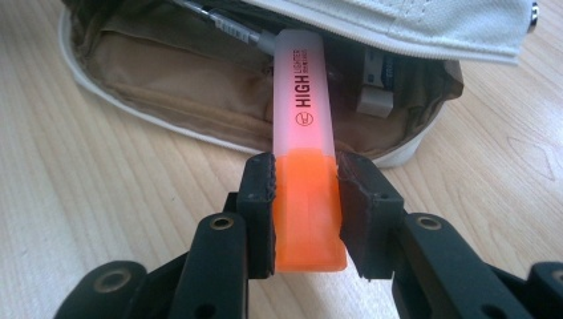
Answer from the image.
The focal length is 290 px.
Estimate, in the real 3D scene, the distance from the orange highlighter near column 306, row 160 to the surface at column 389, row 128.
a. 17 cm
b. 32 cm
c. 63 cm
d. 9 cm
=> d
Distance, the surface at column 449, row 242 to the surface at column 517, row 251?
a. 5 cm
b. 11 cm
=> b
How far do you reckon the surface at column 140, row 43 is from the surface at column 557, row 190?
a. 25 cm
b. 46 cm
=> a
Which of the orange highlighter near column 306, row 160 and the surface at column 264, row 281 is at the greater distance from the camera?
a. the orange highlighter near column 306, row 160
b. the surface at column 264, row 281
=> b
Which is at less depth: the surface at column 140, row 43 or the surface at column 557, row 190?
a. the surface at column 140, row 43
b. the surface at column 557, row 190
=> b
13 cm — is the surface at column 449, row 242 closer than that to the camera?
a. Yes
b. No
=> a
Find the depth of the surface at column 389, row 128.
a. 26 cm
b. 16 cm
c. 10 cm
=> b
